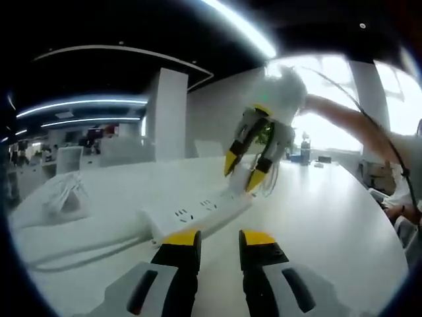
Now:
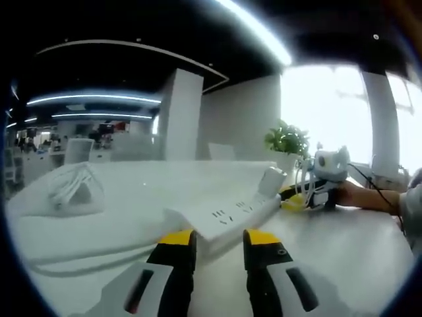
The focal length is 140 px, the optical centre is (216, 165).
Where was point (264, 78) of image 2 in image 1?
[248, 72]
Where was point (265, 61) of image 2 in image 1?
[248, 55]
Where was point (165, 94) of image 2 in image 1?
[150, 94]
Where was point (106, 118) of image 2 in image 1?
[95, 123]
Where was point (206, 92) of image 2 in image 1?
[191, 90]
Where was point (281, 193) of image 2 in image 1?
moved
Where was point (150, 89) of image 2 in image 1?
[135, 90]
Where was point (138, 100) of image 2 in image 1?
[124, 102]
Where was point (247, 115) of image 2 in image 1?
[233, 110]
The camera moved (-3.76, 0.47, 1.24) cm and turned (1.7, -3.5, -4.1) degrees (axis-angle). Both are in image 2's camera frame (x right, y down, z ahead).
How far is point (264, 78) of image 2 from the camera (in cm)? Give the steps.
Match in image 1: (248, 72)
Lens distortion: too large to triangulate
Estimated depth ~ 230.2 cm
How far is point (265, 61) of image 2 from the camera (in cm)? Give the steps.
Match in image 1: (248, 55)
Lens distortion: too large to triangulate
Estimated depth ~ 202.9 cm
